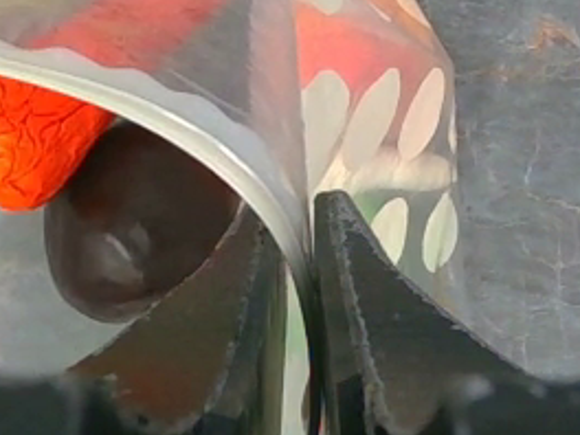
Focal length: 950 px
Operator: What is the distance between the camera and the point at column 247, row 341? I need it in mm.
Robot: The point at column 247, row 341 sits about 93 millimeters away.
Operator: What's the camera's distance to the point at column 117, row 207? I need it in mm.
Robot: Its depth is about 276 millimeters.
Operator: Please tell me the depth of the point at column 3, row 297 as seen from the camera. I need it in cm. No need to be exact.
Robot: Approximately 35 centimeters.
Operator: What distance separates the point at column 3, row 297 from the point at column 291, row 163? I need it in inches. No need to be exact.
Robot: Estimated: 9 inches.
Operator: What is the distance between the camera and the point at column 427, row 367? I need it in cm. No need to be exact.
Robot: It's about 8 centimeters away.
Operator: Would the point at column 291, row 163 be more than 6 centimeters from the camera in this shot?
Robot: Yes
